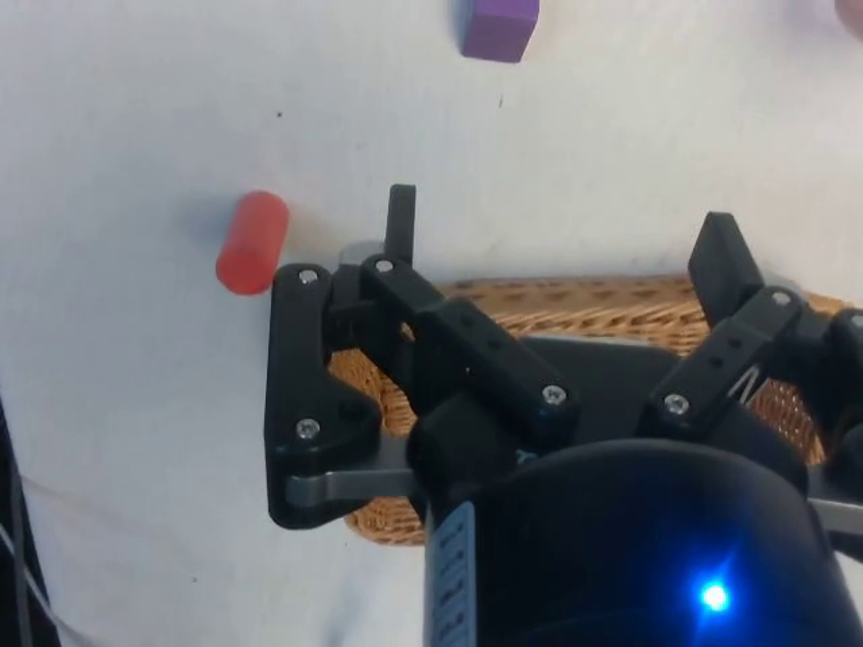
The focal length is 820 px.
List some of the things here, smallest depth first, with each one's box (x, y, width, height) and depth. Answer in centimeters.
- red cylinder: [216, 191, 74, 104], 40.2 cm
- brown wicker basket: [330, 278, 514, 268], 41.9 cm

